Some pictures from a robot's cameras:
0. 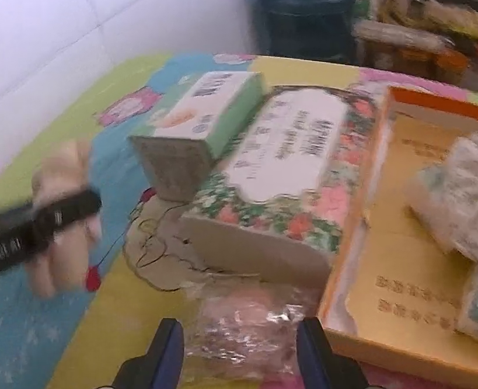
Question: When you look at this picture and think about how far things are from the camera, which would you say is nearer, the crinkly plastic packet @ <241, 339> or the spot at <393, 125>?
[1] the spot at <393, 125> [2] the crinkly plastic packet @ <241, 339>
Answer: 2

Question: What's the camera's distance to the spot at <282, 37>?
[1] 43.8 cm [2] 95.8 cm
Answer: 2

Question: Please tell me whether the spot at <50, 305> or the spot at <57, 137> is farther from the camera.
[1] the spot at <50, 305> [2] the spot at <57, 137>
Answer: 2

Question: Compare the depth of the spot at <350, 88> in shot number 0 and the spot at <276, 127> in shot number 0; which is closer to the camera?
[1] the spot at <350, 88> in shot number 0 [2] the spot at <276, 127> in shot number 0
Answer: 2

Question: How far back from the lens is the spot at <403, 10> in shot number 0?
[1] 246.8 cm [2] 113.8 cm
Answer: 2

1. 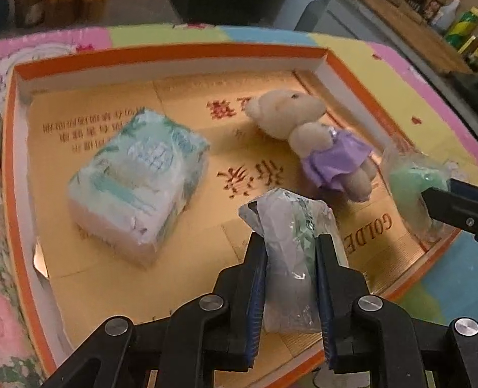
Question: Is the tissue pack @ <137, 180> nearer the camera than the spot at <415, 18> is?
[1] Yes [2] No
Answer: 1

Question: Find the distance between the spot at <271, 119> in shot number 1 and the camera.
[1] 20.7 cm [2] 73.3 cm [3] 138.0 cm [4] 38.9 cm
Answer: 1

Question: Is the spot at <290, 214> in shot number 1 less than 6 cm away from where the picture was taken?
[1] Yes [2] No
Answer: 2

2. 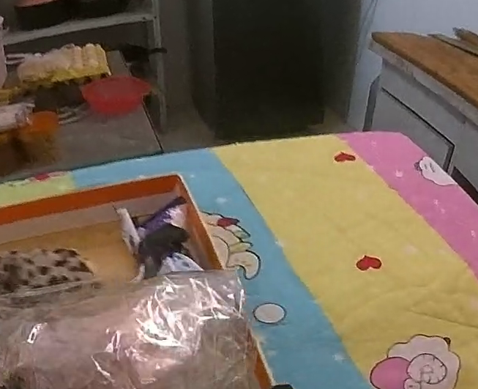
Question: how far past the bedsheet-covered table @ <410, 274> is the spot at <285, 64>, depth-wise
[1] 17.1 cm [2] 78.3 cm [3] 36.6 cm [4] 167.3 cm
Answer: 4

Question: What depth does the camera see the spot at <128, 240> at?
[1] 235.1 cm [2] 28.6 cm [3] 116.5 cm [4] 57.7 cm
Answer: 2

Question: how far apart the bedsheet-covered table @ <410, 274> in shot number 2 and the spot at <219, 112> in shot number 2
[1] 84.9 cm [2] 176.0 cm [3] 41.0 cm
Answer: 2

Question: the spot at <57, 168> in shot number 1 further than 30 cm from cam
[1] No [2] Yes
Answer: 1

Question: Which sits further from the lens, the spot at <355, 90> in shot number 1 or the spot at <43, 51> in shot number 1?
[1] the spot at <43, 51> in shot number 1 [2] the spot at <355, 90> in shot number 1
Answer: 2

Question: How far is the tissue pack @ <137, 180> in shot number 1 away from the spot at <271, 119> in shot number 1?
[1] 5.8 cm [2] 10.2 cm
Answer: 2

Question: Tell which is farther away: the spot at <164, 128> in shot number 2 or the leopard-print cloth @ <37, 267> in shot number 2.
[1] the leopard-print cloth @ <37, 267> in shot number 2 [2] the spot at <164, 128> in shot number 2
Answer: 2

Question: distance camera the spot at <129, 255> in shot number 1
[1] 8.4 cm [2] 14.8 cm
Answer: 2

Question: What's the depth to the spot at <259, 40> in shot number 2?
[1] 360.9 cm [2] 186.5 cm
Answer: 2

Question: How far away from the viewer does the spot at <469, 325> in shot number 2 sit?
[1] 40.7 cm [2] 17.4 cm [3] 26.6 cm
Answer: 3

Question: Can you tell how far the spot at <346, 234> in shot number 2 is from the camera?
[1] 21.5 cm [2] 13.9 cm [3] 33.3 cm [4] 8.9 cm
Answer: 3

